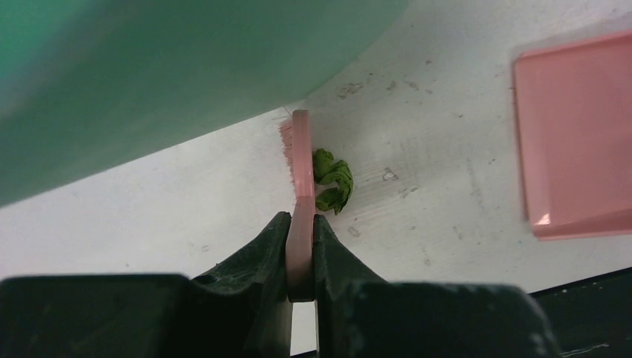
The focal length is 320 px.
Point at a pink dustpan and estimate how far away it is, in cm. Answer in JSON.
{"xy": [574, 134], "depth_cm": 25.2}
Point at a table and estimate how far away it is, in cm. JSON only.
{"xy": [186, 209], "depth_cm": 30.2}
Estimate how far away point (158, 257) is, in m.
0.317
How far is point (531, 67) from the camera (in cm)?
24.4
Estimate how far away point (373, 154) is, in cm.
27.2
